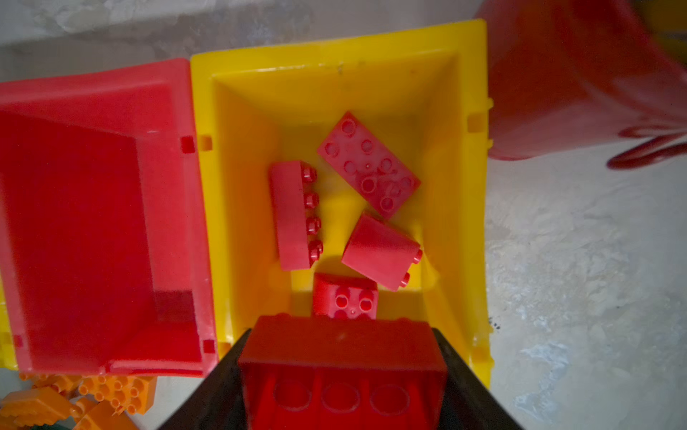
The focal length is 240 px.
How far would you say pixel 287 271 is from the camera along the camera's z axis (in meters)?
0.17

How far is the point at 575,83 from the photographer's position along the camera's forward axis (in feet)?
0.25

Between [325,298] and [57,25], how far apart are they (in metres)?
0.30

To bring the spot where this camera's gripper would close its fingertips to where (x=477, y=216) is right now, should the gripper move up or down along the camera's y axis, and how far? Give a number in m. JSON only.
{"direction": "up", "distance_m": 0.049}

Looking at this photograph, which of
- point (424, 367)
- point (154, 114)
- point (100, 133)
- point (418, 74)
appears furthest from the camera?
point (100, 133)

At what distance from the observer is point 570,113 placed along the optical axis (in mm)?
87

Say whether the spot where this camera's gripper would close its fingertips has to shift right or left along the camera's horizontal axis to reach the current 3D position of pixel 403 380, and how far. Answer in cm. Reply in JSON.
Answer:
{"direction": "right", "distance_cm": 1.7}

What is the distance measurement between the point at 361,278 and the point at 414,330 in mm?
97

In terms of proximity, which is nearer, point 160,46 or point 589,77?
point 589,77

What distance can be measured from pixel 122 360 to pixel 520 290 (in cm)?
28.4

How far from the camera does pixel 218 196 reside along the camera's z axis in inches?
4.39

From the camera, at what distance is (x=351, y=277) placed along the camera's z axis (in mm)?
171

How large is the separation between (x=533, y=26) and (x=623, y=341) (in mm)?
214

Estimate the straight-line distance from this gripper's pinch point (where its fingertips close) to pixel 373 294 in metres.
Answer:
0.06

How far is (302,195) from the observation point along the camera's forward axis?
149mm

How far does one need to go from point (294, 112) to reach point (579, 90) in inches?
5.03

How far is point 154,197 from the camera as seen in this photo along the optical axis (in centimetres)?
19.7

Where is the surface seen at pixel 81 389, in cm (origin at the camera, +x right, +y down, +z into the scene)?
(-23.3, 14.9, 21.7)

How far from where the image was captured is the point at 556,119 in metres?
0.09

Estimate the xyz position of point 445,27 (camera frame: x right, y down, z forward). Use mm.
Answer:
(40, -65, 90)

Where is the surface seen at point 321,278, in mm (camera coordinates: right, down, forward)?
(-12, 43, 166)

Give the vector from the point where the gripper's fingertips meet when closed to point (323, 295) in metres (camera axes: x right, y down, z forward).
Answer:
(-0.010, 0.000, 0.063)

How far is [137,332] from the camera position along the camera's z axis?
0.623ft

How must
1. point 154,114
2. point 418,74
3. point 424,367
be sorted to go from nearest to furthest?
point 424,367 < point 418,74 < point 154,114

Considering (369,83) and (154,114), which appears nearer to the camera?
(369,83)

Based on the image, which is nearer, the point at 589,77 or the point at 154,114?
the point at 589,77

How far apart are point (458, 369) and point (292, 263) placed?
0.11m
